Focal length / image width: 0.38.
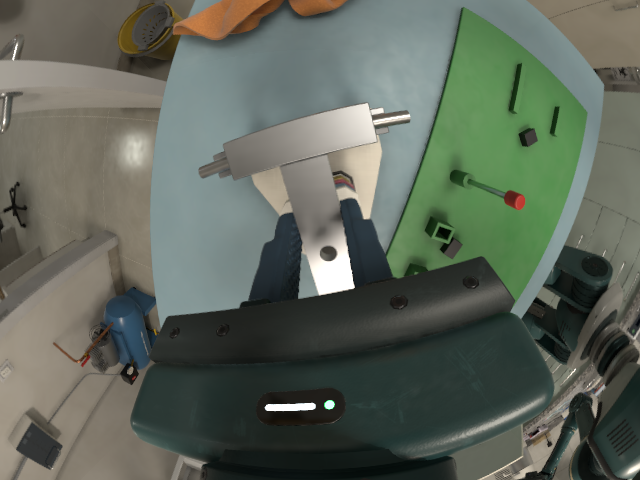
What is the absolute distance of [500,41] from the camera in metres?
0.181

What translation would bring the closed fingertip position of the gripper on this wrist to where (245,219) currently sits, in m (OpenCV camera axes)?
(-0.097, -0.014, 0.153)

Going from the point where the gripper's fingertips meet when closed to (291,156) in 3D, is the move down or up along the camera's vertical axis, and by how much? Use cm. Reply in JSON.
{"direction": "up", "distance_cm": 3.4}

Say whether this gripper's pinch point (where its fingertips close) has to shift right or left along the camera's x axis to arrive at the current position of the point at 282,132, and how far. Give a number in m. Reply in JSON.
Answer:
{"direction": "left", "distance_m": 0.021}

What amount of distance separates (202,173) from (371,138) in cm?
10.4

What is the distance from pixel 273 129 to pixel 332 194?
5.1 cm

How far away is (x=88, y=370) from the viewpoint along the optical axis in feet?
3.269

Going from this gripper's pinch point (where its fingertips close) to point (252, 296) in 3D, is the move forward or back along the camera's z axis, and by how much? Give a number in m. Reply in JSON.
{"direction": "back", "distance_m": 0.059}

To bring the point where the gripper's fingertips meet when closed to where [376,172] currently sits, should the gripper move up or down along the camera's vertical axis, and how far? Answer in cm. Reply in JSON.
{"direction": "up", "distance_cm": 6.2}

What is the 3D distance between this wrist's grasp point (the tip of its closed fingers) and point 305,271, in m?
0.190

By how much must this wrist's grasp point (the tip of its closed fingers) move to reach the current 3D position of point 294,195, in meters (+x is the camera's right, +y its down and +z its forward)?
(-0.015, -0.013, -0.013)

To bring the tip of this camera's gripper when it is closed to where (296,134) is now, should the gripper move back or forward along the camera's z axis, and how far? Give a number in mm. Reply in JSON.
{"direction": "back", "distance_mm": 26}

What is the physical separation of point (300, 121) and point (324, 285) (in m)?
0.105

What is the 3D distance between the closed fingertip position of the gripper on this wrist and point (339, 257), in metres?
0.027

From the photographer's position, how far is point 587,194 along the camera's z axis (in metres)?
0.803

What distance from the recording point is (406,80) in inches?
9.04

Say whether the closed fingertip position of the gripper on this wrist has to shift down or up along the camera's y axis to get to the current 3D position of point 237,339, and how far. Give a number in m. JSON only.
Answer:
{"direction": "down", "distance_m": 0.041}

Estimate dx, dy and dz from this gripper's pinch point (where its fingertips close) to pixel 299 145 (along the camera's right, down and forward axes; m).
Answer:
(-0.012, -0.040, -0.024)

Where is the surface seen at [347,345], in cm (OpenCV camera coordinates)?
(0.6, 2.4, 5.2)

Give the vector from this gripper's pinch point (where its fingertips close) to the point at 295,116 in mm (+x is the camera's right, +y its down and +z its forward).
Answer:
(-28, -129, 102)
